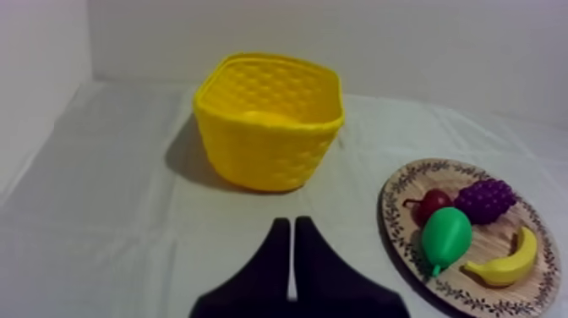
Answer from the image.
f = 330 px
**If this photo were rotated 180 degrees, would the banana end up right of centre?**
no

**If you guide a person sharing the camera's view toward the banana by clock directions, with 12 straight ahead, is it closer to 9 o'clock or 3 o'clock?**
3 o'clock

